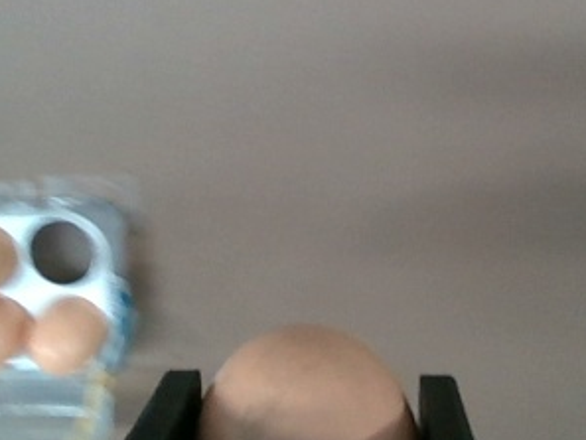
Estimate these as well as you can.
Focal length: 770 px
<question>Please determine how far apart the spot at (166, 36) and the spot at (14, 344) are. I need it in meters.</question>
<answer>I'd say 0.194 meters.</answer>
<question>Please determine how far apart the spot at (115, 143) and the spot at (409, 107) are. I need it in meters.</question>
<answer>I'd say 0.170 meters.</answer>
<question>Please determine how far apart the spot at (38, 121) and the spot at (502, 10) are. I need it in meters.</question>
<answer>I'd say 0.269 meters.</answer>
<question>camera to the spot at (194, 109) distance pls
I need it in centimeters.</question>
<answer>43.2 centimeters from the camera.</answer>
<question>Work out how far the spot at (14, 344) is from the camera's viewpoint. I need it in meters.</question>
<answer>Maybe 0.455 meters.</answer>
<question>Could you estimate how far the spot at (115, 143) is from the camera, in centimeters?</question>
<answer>It's about 44.8 centimeters away.</answer>
